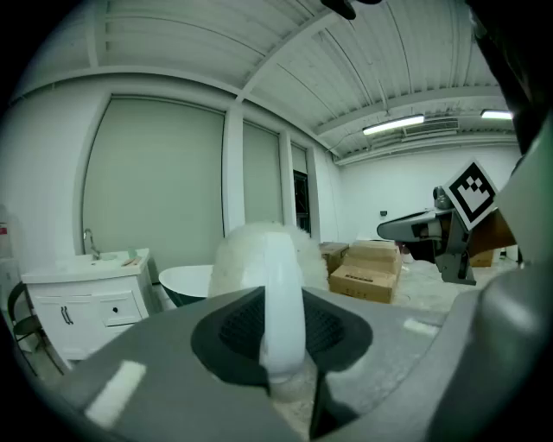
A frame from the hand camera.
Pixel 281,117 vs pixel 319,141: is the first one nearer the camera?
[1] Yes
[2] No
[1]
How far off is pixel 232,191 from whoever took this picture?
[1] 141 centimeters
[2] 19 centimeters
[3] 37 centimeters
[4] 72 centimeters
[1]
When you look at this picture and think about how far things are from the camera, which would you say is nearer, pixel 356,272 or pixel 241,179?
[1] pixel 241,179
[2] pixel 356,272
[2]
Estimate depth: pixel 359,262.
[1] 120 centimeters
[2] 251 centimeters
[1]
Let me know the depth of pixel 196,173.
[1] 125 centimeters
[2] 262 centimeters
[1]
